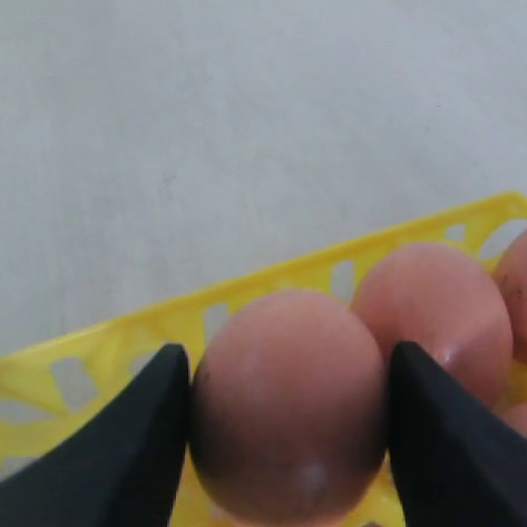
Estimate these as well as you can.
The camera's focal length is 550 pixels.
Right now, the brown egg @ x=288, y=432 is 1.0in from the gripper tips.
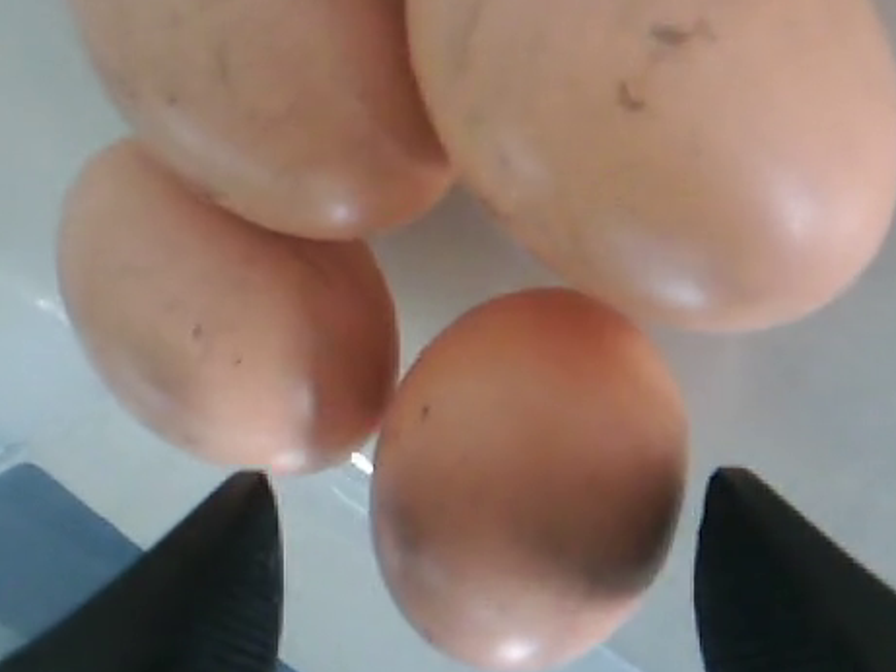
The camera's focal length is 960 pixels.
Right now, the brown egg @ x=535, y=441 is 0.7in from the gripper tips.
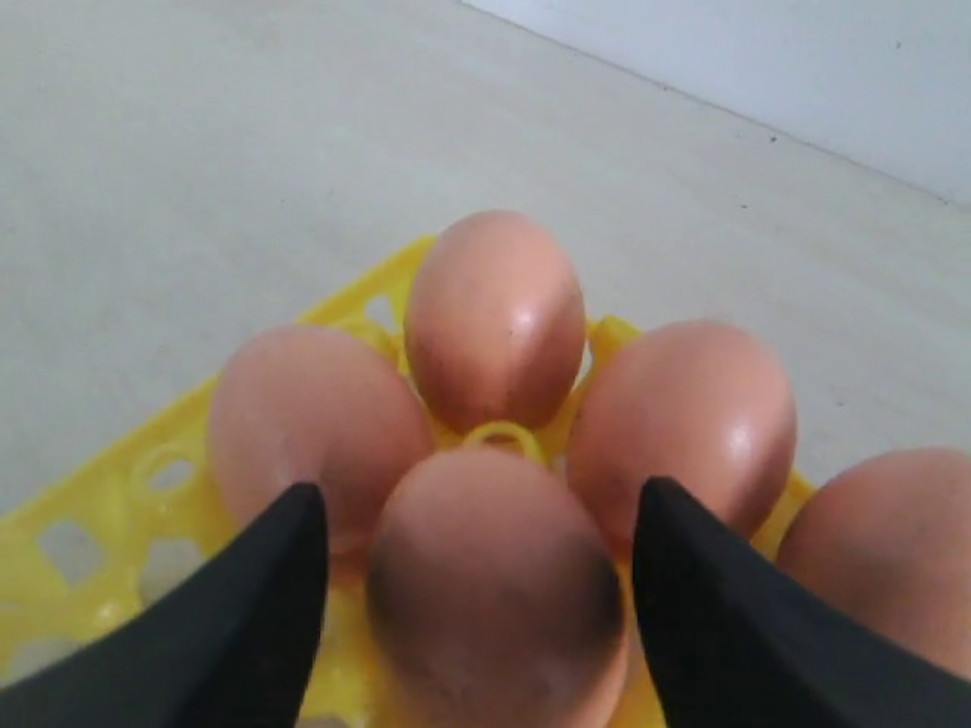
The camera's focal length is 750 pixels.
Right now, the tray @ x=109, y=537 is 3.5in from the gripper tips.
